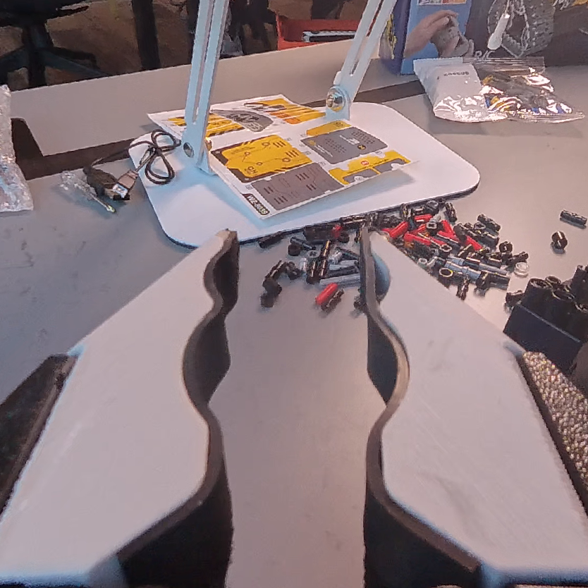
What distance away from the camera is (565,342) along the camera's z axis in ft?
0.566

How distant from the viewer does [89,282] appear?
31.1 centimetres

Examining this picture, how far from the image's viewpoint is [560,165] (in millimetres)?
421

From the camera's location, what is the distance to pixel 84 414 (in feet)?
0.276

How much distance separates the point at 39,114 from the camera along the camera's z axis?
0.487 metres
